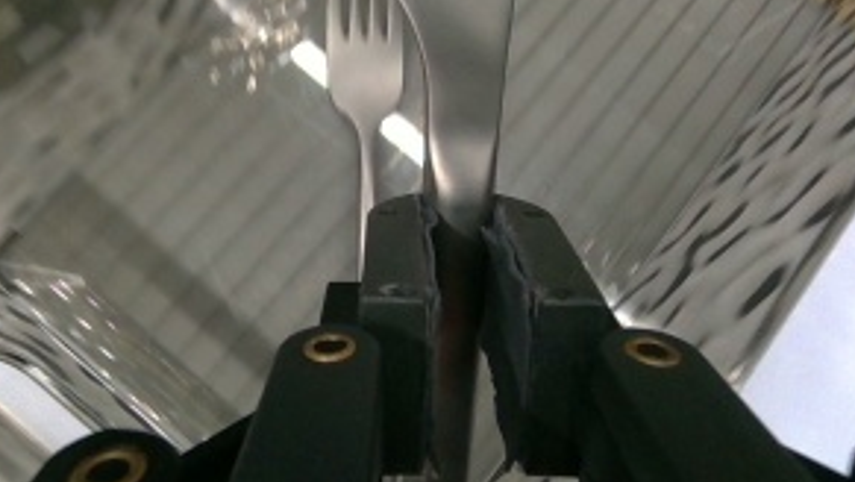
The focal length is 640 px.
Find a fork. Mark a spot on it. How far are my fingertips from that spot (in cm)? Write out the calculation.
Where the fingertips would meet: at (440, 237), depth: about 11.2 cm
Fork: at (365, 16), depth: about 20.2 cm
Ahead = object depth - fingertip depth = 20.2 - 11.2 = 9.0 cm
Right of the fingertips: about -1.6 cm
Down from the fingertips: about -6.4 cm
Distance = sqrt(ahead^2 + right^2 + down^2) = sqrt(9.0^2 + (-1.6)^2 + (-6.4)^2) = 11.2 cm
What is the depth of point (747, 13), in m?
0.218
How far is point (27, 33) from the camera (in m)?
0.173
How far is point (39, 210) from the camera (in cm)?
18.5
